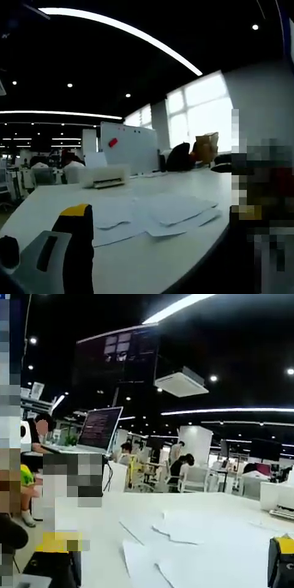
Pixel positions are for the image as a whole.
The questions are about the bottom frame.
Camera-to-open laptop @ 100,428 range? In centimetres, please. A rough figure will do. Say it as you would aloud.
ninety-four centimetres
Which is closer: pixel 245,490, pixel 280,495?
pixel 280,495
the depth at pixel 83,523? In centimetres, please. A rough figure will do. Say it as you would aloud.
thirty-six centimetres
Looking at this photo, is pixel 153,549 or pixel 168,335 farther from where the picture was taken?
pixel 168,335
